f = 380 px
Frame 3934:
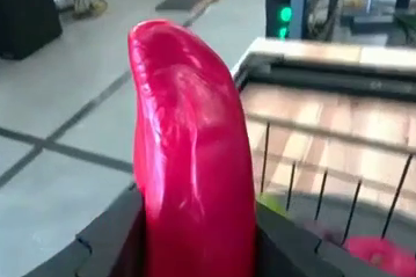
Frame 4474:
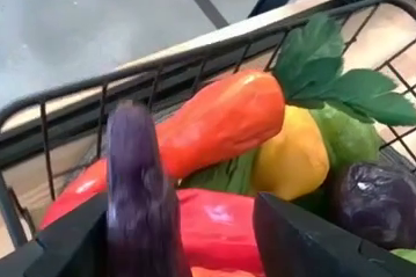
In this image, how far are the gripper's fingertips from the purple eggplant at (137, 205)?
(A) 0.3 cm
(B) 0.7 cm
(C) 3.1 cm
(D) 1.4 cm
C
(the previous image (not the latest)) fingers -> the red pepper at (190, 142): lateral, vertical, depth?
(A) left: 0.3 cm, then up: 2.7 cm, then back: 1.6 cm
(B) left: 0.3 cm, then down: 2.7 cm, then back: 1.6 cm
A
